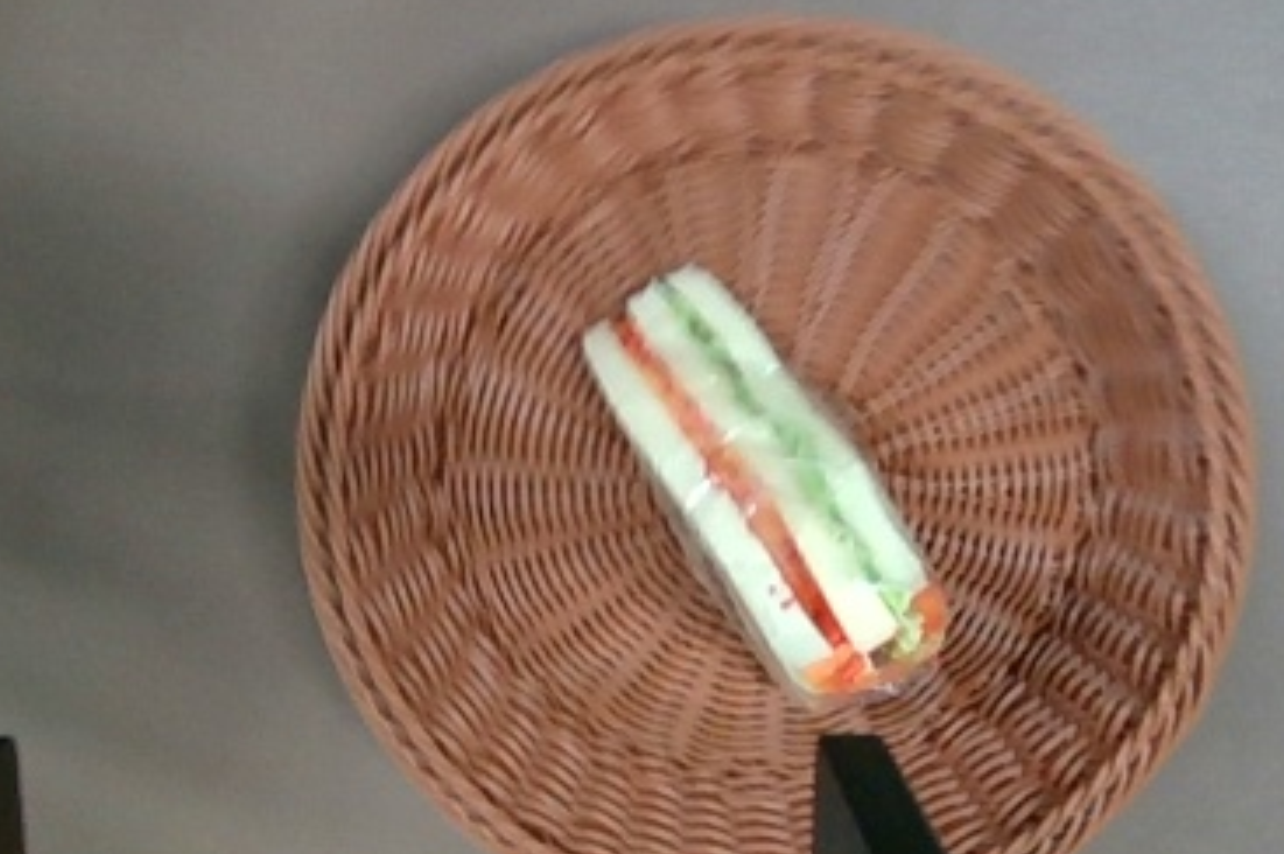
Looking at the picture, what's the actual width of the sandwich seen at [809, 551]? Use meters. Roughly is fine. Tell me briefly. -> About 0.05m.
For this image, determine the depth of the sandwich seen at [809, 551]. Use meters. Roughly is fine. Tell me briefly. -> 0.38m.
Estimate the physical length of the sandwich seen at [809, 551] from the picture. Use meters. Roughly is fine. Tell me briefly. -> Probably 0.14m.
